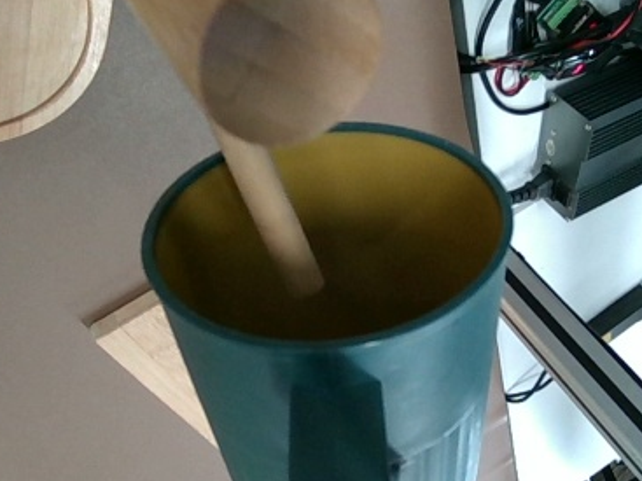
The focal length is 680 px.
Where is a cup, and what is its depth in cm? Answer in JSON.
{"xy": [345, 396], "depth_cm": 12.8}
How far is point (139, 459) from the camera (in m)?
0.621
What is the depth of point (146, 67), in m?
0.375
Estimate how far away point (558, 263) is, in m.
0.813
